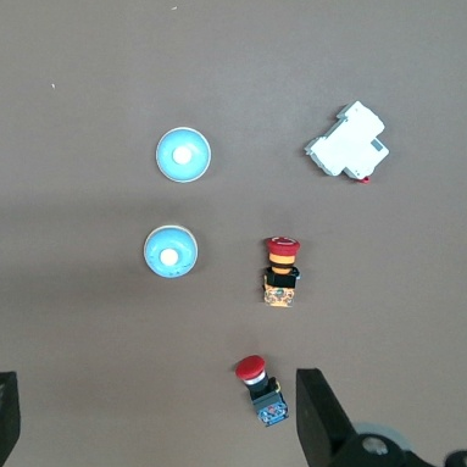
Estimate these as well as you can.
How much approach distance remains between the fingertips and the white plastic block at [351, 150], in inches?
~14.3 in
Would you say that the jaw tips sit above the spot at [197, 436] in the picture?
yes
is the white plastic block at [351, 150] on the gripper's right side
yes
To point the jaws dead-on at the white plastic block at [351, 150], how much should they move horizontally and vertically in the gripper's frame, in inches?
right 7.6 in / up 3.1 in
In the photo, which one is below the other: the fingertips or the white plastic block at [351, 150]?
the fingertips
